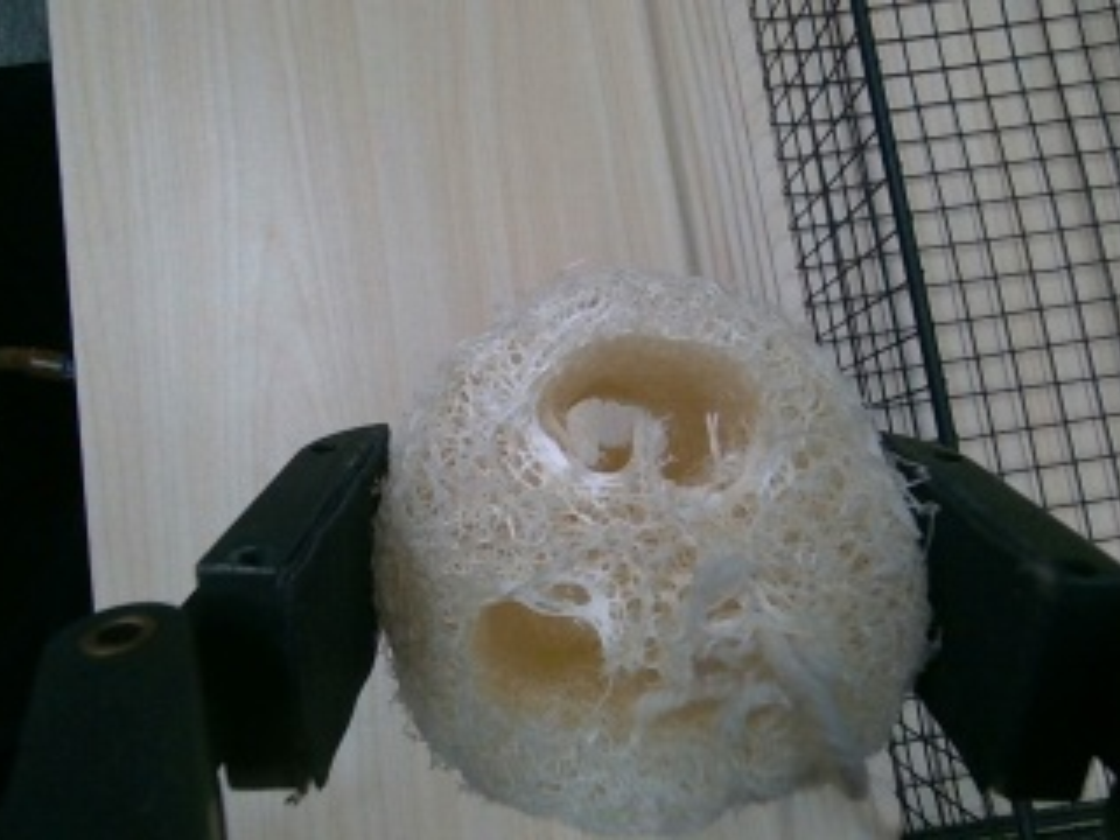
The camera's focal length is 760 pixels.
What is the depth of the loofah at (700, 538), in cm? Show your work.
Real size ≈ 5.7 cm
Edge pixels: (378, 603), (903, 498)
Apparent size = √((903 - 378)² + (603 - 498)²) = 535 px
Depth = focal length · real size / apparent size = 760 · 5.7 / 535 = 8.1 cm
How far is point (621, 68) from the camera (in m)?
0.27
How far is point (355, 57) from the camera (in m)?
0.27
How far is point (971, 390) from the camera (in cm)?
25.4
